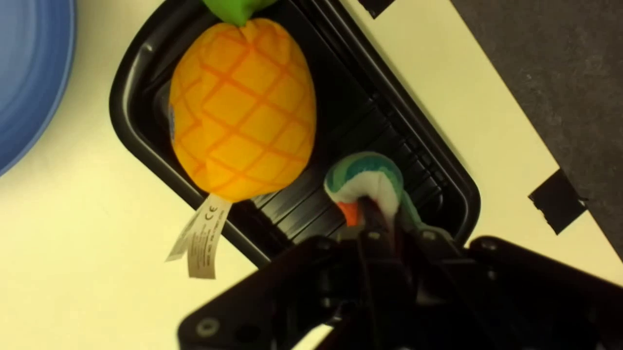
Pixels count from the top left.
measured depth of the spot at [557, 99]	113.3 centimeters.
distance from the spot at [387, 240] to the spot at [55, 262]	25.5 centimeters.
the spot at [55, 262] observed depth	26.0 centimeters.
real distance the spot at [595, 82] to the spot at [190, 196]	135.9 centimeters.
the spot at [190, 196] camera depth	23.4 centimeters.
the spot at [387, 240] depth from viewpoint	12.5 centimeters.
